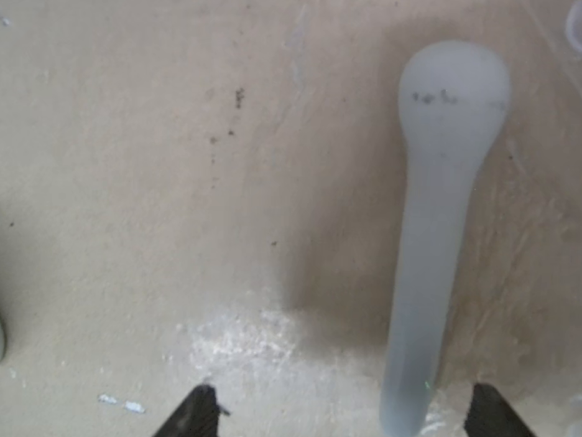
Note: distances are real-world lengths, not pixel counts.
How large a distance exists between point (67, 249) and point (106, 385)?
0.142ft

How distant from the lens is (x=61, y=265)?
14.6 cm

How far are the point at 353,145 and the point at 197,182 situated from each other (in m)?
0.047

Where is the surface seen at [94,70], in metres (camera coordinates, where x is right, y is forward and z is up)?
(-0.057, 0.128, 0.041)

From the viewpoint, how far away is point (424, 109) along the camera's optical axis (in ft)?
0.282

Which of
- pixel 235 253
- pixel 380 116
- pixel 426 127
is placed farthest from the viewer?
pixel 235 253

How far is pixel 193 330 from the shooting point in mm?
138

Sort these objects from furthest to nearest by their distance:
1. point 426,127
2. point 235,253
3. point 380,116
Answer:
point 235,253 > point 380,116 > point 426,127

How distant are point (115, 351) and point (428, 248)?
105 millimetres

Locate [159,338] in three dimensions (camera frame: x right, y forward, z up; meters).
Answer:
(-0.040, 0.142, -0.034)

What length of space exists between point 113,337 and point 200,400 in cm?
6.4

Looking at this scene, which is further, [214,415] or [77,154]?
[77,154]

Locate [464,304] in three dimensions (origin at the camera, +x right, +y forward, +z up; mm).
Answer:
(48, 114, -22)

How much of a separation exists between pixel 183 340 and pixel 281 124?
0.070m

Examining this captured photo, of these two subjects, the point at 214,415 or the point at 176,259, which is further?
the point at 176,259

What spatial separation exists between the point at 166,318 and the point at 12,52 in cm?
8.8

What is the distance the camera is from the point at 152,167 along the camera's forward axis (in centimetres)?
13.0

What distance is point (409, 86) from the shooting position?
0.089 metres

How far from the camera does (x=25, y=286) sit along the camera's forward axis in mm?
151

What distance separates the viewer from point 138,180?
13.2 cm

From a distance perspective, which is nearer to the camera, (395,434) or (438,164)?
(438,164)

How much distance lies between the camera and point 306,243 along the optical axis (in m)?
0.122

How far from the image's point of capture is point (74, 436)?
0.520 feet
